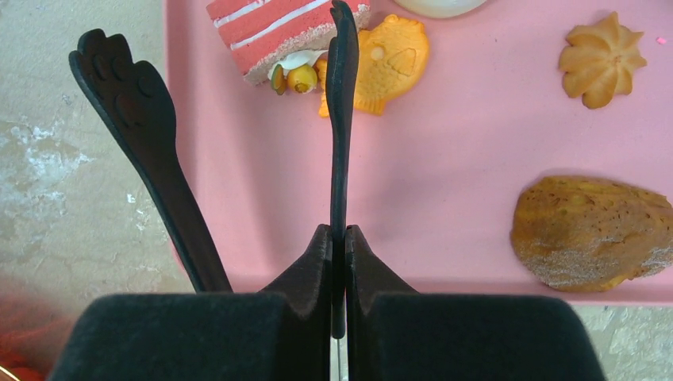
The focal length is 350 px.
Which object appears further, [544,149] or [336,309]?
[544,149]

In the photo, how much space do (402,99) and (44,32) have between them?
0.609ft

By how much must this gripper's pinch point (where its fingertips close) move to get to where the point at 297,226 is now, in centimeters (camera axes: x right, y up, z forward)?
(-2.3, -0.1, 3.6)

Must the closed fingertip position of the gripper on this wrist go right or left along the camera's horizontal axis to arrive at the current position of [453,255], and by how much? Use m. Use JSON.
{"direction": "right", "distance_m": 0.063}

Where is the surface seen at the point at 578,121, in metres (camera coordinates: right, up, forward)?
(0.126, 0.040, 0.183)

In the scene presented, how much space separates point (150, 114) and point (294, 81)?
71 millimetres

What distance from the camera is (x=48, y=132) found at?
17.8 centimetres

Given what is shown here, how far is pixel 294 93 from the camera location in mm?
177

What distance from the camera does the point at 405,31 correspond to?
0.527ft

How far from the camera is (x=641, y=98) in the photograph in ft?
0.598

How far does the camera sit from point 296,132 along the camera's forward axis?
0.590 ft

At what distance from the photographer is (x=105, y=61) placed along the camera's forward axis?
95mm

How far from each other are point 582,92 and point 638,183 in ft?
0.200

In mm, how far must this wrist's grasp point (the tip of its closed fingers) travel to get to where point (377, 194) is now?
44

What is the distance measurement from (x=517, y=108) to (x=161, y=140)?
16.9 cm

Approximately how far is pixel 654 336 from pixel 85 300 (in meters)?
0.328

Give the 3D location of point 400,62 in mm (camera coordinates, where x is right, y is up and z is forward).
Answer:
(27, 63, 162)

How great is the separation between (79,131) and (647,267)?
30.9cm

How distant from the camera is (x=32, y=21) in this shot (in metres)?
0.172

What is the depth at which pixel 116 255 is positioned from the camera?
187 millimetres

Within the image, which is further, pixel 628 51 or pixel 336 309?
pixel 628 51

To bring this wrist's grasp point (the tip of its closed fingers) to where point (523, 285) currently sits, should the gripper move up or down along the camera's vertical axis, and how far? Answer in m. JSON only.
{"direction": "down", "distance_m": 0.035}

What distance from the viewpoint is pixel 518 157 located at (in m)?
0.185

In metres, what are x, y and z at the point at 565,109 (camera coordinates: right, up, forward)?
(0.119, 0.047, 0.182)
